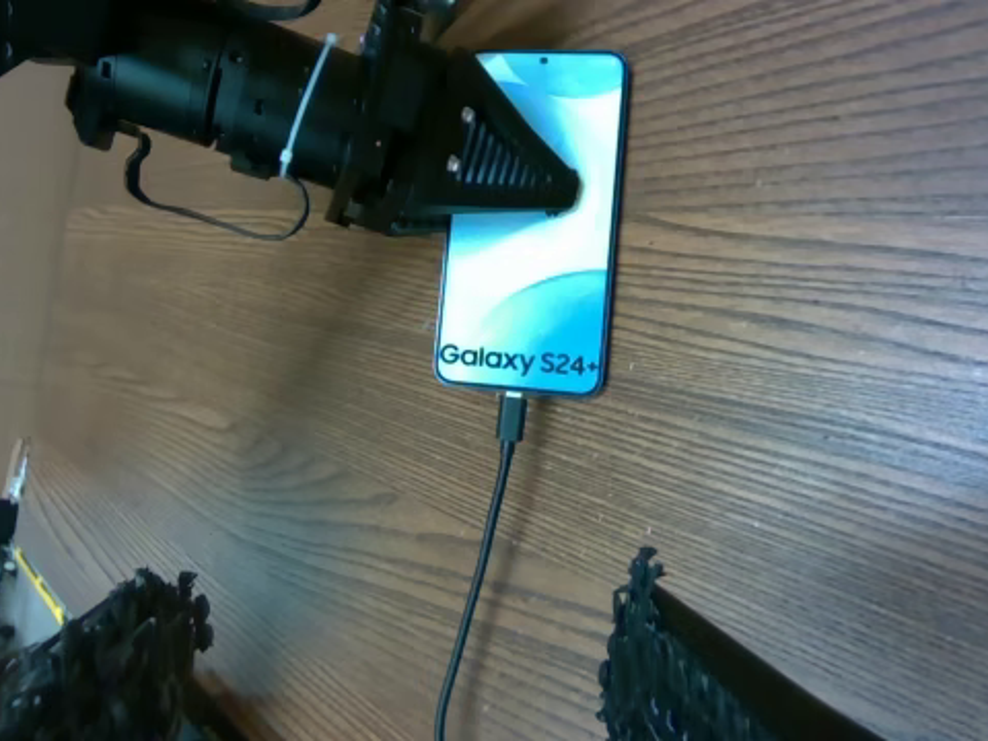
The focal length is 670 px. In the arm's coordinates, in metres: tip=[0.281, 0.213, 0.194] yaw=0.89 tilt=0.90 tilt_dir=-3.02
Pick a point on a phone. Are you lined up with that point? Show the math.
Phone: at (530, 260)
Where the gripper would land if lowered vertically: (786, 524)
Offset right in the image: about -0.097 m
Offset up in the image: about 0.116 m
Image right, in the arm's axes = (cos(yaw), sin(yaw)) = (cos(0.89), sin(0.89)) = (0.629, 0.777)
Image up, in the arm's axes = (-sin(yaw), cos(yaw)) = (-0.777, 0.629)
Move = offset right * image right + offset up * image up = -0.097 * (0.629, 0.777) + 0.116 * (-0.777, 0.629) = (-0.151, -0.002) m
New position = tip + move = (0.281, 0.213) + (-0.151, -0.002) = (0.130, 0.211) m
Distance to move = sqrt((-0.151)^2 + (-0.002)^2) = 0.151 m
Lined up (within 0.02 m)? 0.151 >= 0.02, so no
